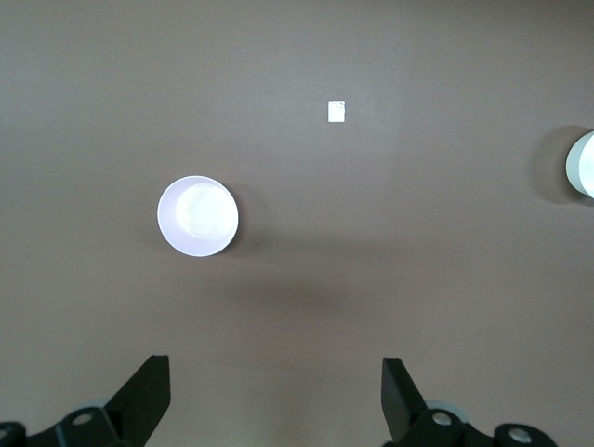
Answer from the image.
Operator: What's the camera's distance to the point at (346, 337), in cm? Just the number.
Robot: 60.1
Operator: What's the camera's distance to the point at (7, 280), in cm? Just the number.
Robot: 59.9
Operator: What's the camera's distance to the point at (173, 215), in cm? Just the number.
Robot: 55.8
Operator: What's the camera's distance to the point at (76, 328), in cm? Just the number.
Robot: 61.1
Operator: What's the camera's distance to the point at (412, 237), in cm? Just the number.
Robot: 57.0
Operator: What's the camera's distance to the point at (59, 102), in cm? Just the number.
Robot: 54.9
